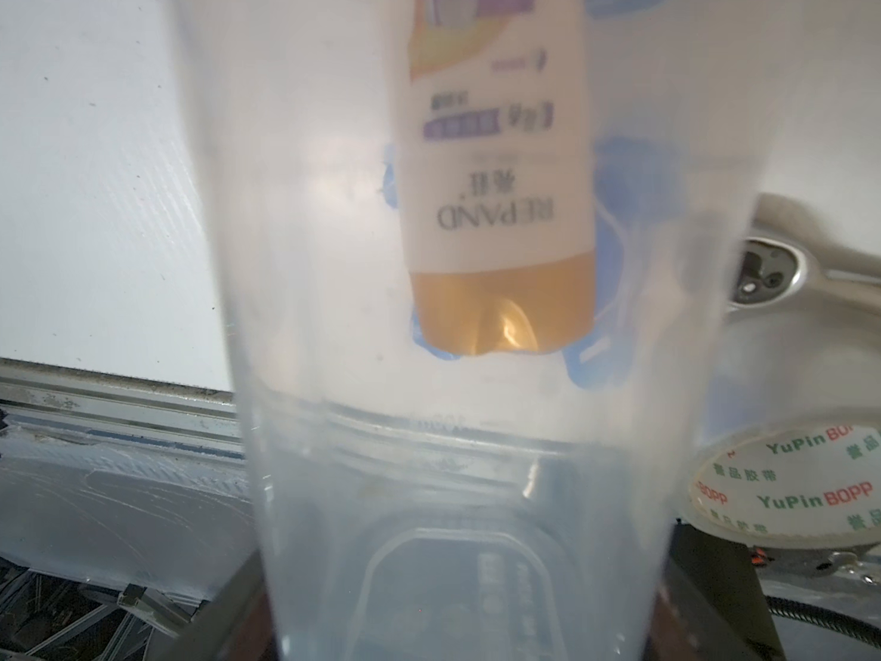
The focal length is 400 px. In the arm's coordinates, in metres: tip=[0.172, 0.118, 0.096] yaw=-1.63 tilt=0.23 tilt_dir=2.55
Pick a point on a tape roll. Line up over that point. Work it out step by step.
Tape roll: at (841, 456)
Going straight down, the gripper lands at: (480, 275)
Gap right in the picture ≈ 0.159 m
Gap up in the picture ≈ -0.057 m
Picture right, in the arm's axes = (cos(yaw), sin(yaw)) = (cos(-1.63), sin(-1.63)) = (-0.059, -0.998)
Picture up, in the arm's axes = (-sin(yaw), cos(yaw)) = (0.998, -0.059)
Move = gap right × picture right + gap up × picture up = 0.159 × (-0.059, -0.998) + (-0.057) × (0.998, -0.059) = (-0.066, -0.155) m
Target = tip + move = (0.172, 0.118) + (-0.066, -0.155) = (0.106, -0.037) m
Length of the move = √((-0.066)² + (-0.155)²) = 0.168 m
Lined up before the move (within 0.02 m)? 0.168 ≥ 0.02, so no
